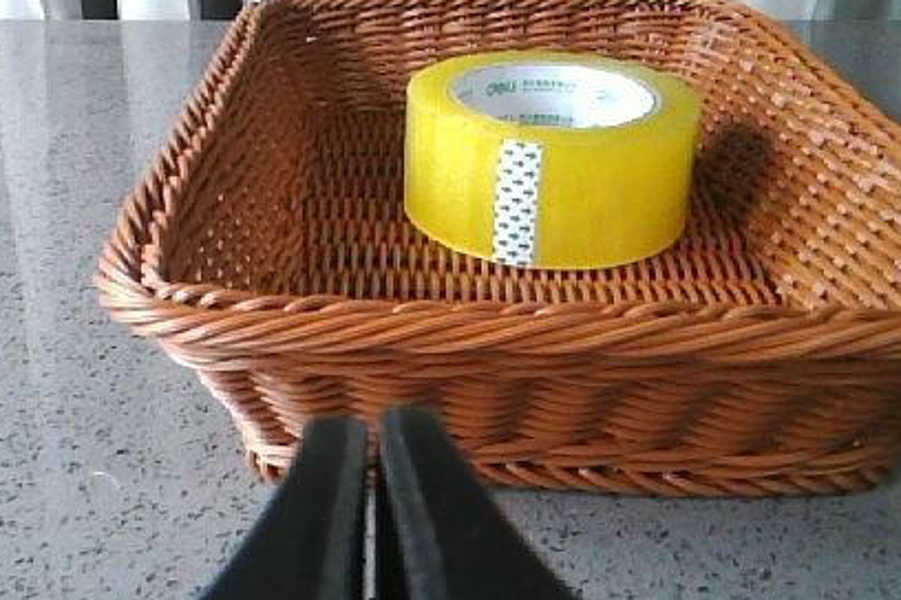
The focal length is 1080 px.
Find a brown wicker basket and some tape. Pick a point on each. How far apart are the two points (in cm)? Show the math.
Brown wicker basket: at (846, 287), depth ≈ 34.5 cm
Tape: at (548, 157), depth ≈ 37.2 cm
Offset across the image ≈ 10.0 cm
Depth offset = 37.2 − 34.5 = 2.7 cm
Straight-line distance = √(offset across the image² + depth offset²) = √(10.0² + 2.7²) = 10.4 cm
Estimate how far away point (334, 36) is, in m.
0.541
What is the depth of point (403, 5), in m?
0.539
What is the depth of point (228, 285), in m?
0.330
